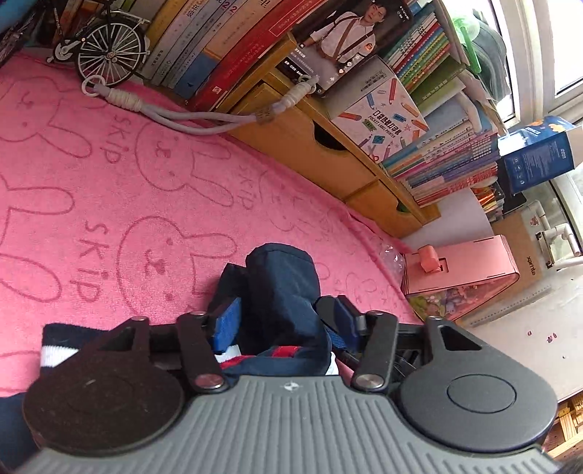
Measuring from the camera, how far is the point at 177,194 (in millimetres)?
200

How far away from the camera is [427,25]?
0.234 metres

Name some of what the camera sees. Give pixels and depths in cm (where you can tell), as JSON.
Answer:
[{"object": "pink box", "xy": [463, 266], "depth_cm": 45.1}, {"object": "navy garment", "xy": [282, 292]}, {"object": "model bicycle", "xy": [106, 47], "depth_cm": 14.8}, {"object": "pink rabbit-print towel", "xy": [128, 190], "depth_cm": 16.6}]

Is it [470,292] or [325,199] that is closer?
[325,199]

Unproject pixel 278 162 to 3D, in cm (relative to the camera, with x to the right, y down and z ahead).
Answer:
(-1.5, -8.8, 31.7)

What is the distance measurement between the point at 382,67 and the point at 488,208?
1.382ft

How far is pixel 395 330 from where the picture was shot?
85 mm

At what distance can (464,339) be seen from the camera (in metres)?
0.074

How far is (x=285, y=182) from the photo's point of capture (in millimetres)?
324

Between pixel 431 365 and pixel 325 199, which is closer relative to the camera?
pixel 431 365

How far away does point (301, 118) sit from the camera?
0.267 meters

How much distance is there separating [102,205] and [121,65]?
134mm

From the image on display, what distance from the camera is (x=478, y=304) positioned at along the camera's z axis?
46.0 cm

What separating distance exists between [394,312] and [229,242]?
1.074 ft

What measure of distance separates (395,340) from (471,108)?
40.5 cm

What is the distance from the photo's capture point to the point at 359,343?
0.097 meters

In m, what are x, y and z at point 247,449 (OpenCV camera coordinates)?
(-0.008, 0.042, 0.040)
